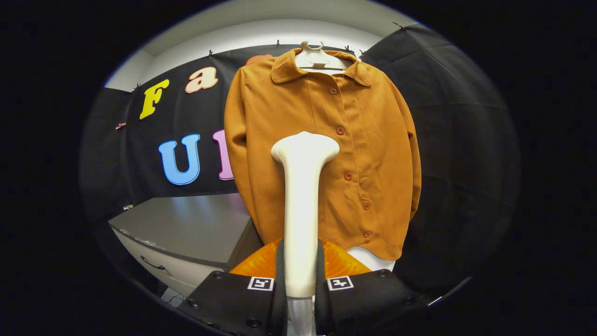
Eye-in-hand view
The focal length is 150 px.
Checking: how far is point column 409, row 116 from my camera right now?
1) 29.9 inches
2) 7.3 inches
3) 18.7 inches
4) 11.7 inches
4)
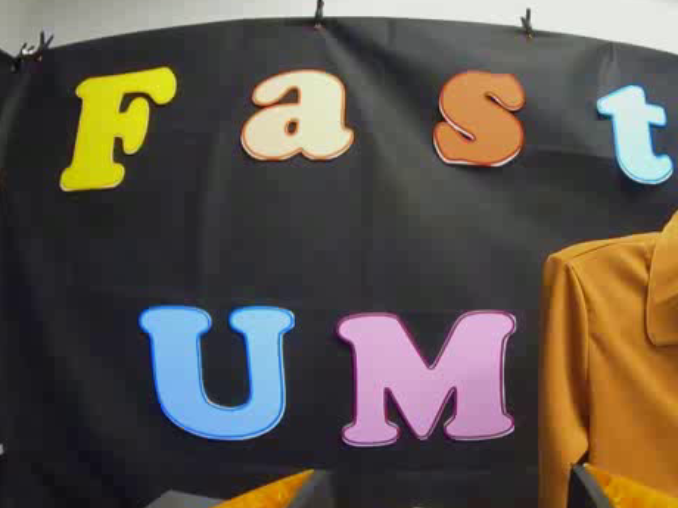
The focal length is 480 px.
Checking: how far is point column 183, row 208 from my camera right now?
1) 71.3 inches
2) 38.5 inches
2)
